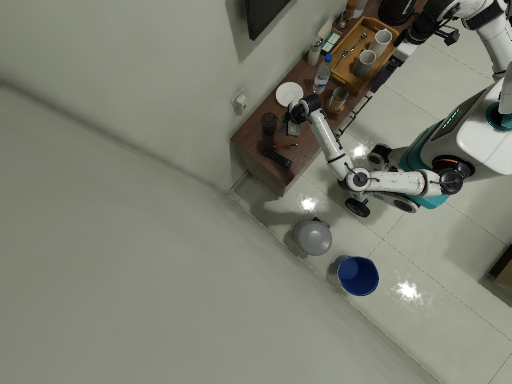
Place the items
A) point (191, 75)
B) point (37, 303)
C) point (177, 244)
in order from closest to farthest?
point (37, 303)
point (177, 244)
point (191, 75)

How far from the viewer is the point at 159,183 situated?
0.491m

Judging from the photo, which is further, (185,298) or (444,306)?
(444,306)

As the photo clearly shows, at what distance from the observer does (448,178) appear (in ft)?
2.035

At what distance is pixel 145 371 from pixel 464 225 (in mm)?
2364

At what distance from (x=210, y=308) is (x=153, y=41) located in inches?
23.01

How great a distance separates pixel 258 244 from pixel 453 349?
1.982 m

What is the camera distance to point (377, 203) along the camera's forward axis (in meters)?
1.688

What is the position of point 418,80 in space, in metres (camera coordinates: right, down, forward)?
(1.563, -1.072, 1.804)

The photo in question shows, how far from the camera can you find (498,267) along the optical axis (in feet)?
4.909

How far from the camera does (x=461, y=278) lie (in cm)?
154.2

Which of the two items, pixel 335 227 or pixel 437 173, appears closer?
pixel 437 173

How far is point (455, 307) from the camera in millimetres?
1518

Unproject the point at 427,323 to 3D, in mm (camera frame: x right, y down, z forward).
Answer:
(1392, 1068, 1523)

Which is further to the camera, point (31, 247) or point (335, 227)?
point (335, 227)

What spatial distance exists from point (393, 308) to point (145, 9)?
226.0cm

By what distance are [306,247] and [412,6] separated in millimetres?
1481

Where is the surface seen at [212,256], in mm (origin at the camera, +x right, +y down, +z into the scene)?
(-81, 119, 347)

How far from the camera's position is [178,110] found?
0.654 metres

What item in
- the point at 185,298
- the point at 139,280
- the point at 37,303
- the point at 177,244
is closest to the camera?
the point at 37,303

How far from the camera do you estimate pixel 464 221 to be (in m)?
1.597

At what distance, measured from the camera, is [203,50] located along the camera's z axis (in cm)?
57.4

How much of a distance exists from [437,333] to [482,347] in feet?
1.057
